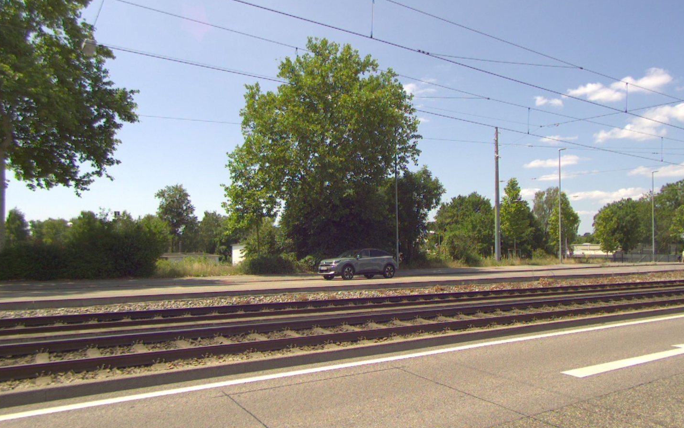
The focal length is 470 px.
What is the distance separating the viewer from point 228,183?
2752 cm

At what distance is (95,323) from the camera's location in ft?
27.2

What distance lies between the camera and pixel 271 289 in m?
13.6

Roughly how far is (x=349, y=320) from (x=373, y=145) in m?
25.6

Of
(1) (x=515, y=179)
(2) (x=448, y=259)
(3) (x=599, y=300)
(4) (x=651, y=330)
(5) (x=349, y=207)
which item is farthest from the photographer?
(1) (x=515, y=179)

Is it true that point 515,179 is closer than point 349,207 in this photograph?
No

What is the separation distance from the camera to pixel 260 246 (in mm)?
34414

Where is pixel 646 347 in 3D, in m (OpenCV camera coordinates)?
(4.30, 1.83, 6.89)

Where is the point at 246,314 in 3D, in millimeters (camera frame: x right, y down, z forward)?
(-1946, 1948, 9279)

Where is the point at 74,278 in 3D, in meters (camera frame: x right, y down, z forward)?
(-12.00, 2.76, 20.12)

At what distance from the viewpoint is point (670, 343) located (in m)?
7.27

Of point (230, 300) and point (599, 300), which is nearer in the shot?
point (230, 300)

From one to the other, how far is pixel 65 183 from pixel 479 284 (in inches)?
846

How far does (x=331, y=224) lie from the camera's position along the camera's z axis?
102 ft

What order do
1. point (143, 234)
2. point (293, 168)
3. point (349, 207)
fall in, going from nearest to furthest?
point (143, 234) < point (293, 168) < point (349, 207)

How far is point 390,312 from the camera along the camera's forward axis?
33.8 feet

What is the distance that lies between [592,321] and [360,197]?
2335 centimetres

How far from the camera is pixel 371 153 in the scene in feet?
99.1

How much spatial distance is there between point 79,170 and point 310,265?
564 inches

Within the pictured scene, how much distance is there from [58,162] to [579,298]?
24539 millimetres

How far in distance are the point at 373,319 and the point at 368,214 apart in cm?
2125

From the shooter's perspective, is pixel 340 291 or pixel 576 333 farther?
pixel 340 291

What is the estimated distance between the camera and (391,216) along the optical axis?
4019cm
